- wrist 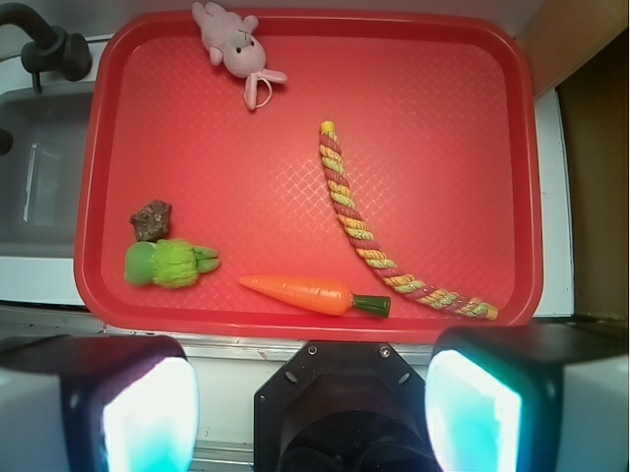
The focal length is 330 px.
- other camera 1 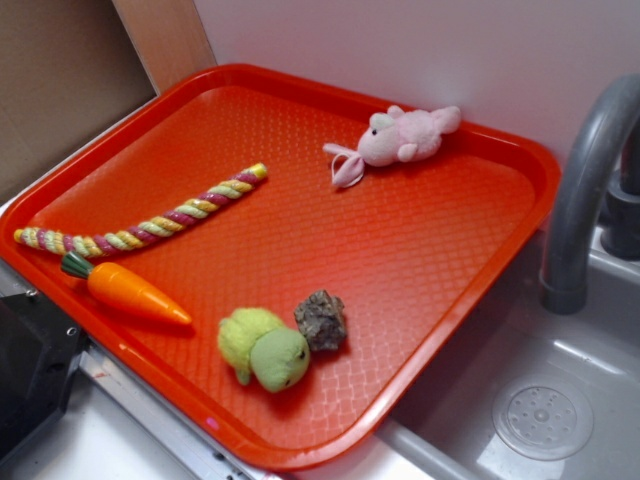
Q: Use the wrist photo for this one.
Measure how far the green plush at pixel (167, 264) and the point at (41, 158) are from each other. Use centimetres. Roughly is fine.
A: 19
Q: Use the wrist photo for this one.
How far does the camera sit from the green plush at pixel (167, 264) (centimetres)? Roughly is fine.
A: 26
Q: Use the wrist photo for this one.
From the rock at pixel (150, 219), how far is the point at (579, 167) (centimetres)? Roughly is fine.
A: 40
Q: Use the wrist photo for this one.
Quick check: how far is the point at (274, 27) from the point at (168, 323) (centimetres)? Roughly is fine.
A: 29
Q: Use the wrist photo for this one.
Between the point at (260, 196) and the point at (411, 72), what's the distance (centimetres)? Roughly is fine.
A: 19
